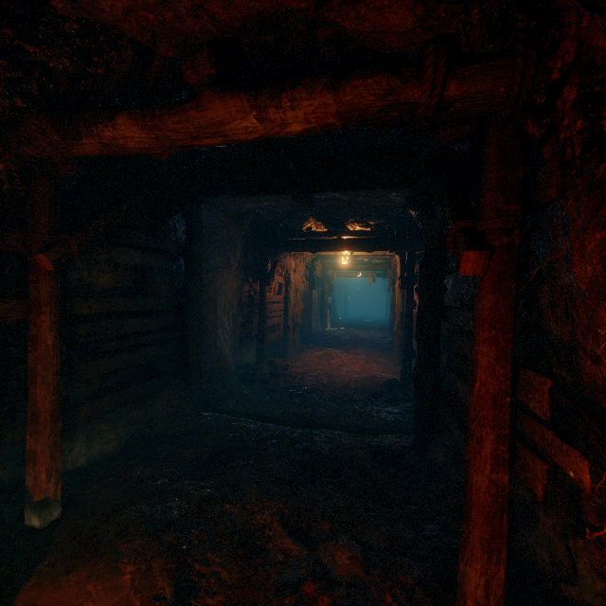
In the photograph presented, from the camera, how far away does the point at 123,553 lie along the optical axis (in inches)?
108

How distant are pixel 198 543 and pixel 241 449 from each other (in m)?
1.90

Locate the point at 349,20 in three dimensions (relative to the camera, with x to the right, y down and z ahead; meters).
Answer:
(0.31, -1.88, 2.02)

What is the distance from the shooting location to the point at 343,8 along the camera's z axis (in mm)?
1963

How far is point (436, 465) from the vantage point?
13.6ft

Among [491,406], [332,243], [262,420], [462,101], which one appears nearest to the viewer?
[462,101]

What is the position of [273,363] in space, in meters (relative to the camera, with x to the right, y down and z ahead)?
(-1.01, 2.04, 10.26)

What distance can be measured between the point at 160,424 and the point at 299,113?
5.08 metres

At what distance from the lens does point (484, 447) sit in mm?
2053

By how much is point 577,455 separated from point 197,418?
546 cm

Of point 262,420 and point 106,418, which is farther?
point 262,420

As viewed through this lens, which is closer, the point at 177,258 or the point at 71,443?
the point at 71,443

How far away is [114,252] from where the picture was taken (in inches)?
162

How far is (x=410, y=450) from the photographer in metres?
4.65

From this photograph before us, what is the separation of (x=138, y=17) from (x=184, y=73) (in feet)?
1.92

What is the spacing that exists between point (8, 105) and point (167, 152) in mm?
1481

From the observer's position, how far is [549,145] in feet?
5.86

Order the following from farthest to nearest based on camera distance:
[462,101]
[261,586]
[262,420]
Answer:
[262,420] > [261,586] > [462,101]

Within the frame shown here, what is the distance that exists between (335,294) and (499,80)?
26.0 m

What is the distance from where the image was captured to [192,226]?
552cm

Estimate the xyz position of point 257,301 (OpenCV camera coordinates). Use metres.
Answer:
(-1.36, -0.04, 8.98)

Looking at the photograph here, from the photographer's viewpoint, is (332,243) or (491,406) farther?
(332,243)

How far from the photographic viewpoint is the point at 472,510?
2.13m
